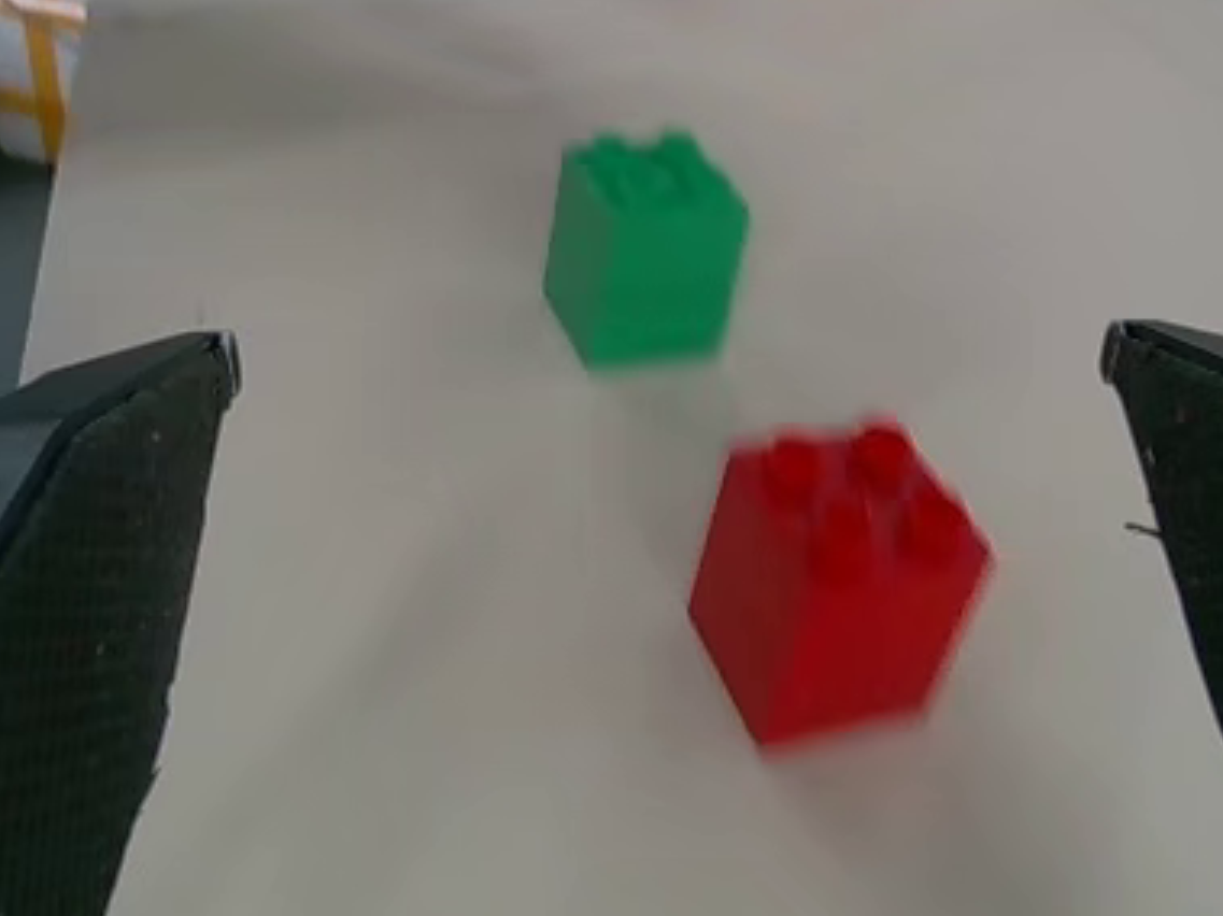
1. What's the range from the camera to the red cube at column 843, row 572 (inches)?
Maybe 7.4 in.
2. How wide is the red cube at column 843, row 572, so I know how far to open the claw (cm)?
Probably around 5.1 cm.
